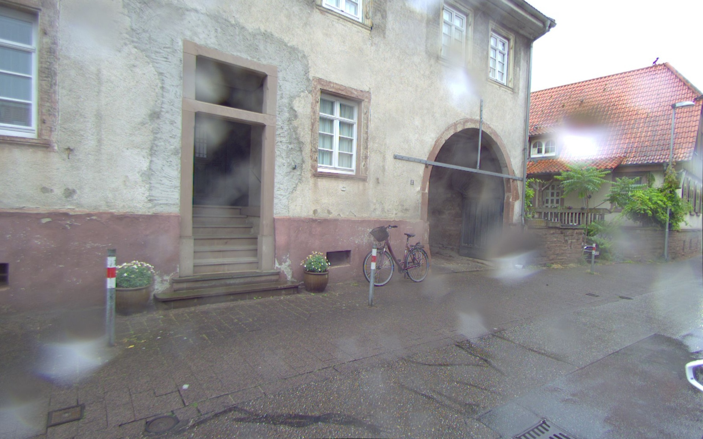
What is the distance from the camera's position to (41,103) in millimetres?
4351

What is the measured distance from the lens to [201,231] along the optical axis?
656 cm

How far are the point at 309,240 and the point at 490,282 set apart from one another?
13.6 feet

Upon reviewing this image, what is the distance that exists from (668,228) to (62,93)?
21.1 meters

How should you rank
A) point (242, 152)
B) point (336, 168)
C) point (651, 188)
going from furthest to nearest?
point (651, 188), point (242, 152), point (336, 168)

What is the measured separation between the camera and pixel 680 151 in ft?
52.2

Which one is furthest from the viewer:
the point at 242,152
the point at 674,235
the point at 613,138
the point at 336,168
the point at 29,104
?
the point at 613,138

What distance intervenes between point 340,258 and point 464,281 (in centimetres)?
277

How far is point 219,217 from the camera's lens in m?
7.00

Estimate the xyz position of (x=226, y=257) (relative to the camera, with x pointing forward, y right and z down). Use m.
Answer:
(6.12, -2.17, 0.58)

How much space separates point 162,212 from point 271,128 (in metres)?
2.19

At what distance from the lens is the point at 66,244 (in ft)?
14.6

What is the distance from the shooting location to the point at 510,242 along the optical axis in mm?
10903

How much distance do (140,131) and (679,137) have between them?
21.4 m

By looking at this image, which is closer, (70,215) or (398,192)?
(70,215)

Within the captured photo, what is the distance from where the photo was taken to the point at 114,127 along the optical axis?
4.81m

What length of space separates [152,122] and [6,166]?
1.65 meters

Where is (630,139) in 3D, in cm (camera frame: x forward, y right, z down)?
(1786, 1369, -393)

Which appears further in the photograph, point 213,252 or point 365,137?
point 365,137

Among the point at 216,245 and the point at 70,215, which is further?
the point at 216,245

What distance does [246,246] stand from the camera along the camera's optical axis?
6390 millimetres

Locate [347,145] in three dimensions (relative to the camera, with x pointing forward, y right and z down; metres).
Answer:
(7.50, -0.14, -1.53)

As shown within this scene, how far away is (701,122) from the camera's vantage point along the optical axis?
67.0 ft
